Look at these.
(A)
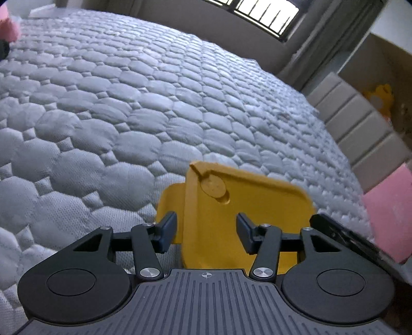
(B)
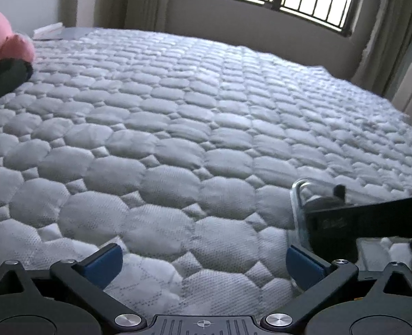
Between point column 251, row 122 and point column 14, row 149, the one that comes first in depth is point column 14, row 149.
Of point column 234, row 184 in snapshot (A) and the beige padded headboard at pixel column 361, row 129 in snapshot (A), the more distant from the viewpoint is the beige padded headboard at pixel column 361, row 129 in snapshot (A).
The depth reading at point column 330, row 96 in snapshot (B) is 81.1 cm.
